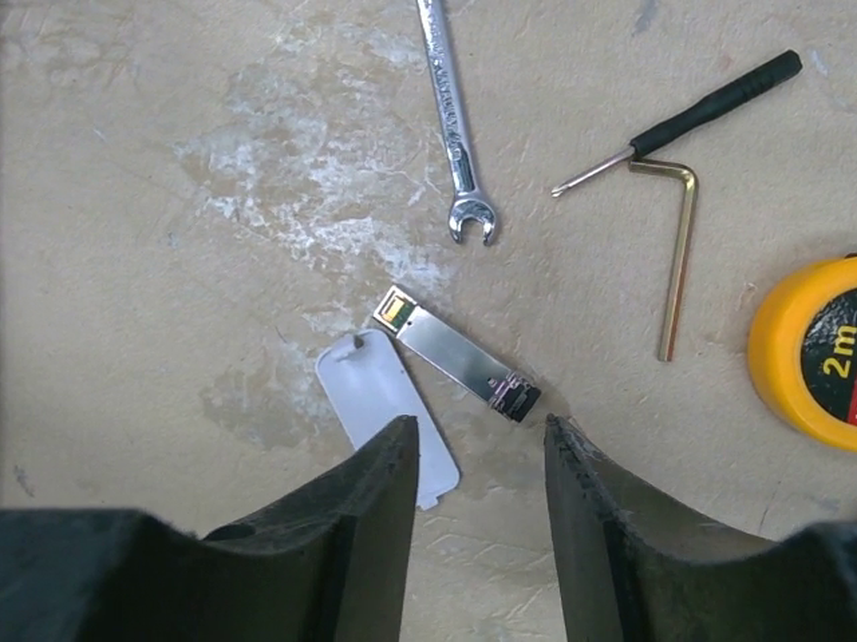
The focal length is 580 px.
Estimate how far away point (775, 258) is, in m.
0.179
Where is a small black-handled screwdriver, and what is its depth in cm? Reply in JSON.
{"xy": [692, 114], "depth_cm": 17.2}
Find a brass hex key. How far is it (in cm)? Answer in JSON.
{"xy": [679, 256], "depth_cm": 17.9}
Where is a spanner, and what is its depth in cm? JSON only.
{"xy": [455, 121], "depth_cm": 18.3}
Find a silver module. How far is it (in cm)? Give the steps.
Pixel: (458, 355)
Edges: (381, 301), (529, 409)
Size in pixels = √((529 - 381)² + (409 - 301)²) = 183 px
Physical size ≈ 5.9 cm
Depth = focal length · physical size / size in pixels = 580 · 5.9 / 183 = 18.7 cm
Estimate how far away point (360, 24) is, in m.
0.186
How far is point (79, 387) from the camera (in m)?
0.207
